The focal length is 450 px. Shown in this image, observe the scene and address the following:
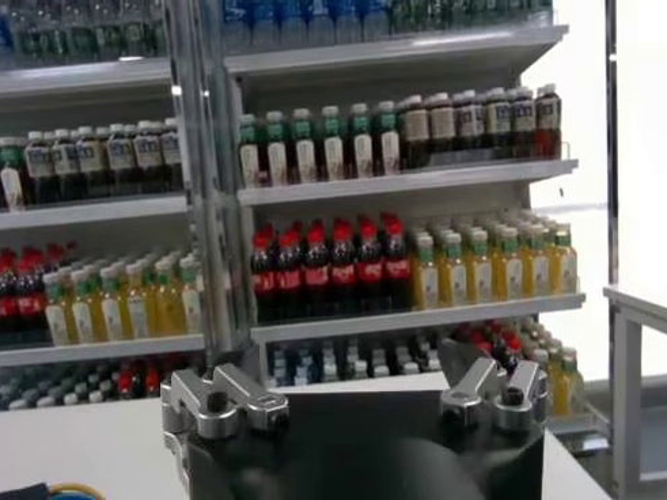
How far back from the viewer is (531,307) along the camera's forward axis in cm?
115.0

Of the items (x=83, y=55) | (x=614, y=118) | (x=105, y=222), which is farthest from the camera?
(x=105, y=222)

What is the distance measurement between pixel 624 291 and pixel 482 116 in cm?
53.5

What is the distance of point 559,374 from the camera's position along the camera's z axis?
3.813 feet

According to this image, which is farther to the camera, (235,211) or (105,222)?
(105,222)

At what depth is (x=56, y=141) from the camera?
1161mm

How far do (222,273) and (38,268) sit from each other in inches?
21.52

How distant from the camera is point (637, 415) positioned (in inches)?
39.60

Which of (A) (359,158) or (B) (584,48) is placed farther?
(B) (584,48)

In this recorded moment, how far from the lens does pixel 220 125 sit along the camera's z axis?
112.9 cm

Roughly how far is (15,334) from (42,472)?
2.850ft

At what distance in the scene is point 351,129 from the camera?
3.862 feet

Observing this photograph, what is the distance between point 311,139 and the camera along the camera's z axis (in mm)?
1175

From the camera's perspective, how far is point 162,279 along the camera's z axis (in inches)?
46.30

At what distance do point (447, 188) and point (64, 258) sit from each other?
119.1 centimetres

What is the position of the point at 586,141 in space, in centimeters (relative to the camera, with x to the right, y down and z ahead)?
(86.1, -36.8, 152.0)

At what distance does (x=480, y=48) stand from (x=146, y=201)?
36.42 inches

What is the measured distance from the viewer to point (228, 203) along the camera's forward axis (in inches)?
45.14

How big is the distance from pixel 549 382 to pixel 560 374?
0.04m

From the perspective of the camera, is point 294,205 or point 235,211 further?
point 294,205

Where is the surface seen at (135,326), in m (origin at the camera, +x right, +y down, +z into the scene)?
(-0.518, 0.200, 1.175)

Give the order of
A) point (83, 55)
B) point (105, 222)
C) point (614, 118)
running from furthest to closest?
1. point (105, 222)
2. point (83, 55)
3. point (614, 118)

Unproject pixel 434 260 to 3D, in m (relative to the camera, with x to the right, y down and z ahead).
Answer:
(0.264, 0.027, 1.184)
